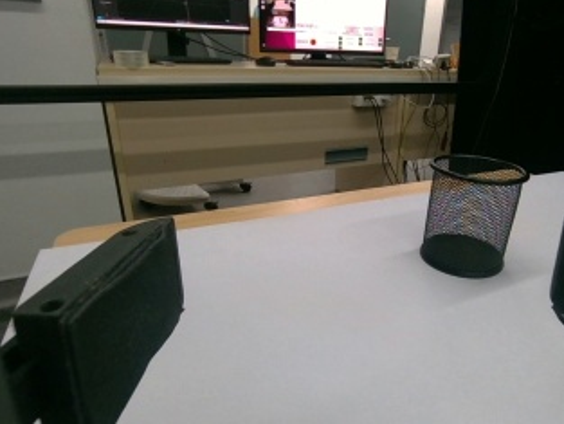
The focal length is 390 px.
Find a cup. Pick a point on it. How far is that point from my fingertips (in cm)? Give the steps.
Where the fingertips would meet: pixel (358, 233), depth ≈ 11.4 cm
Cup: pixel (476, 184), depth ≈ 33.6 cm
Ahead = object depth − fingertip depth = 33.6 − 11.4 = 22.2 cm
Right of the fingertips ≈ 12.1 cm
Down from the fingertips ≈ -2.7 cm
Straight-line distance = √(ahead² + right² + down²) = √(22.2² + 12.1² + (-2.7)²) = 25.4 cm
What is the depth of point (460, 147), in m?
1.60
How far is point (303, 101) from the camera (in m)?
1.52
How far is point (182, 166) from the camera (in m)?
1.43
